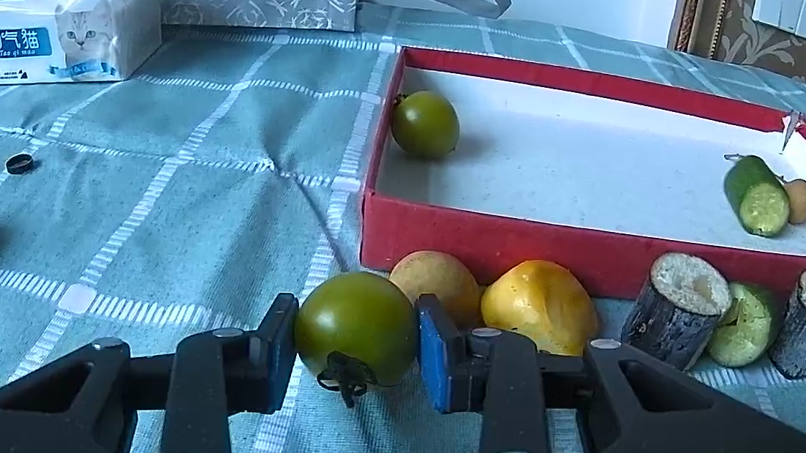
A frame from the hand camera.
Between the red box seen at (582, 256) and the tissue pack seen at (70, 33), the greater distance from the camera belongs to the tissue pack.
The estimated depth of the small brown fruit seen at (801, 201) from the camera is 25 cm.
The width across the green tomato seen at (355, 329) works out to 3 cm.
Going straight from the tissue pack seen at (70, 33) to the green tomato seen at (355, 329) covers 31 cm.
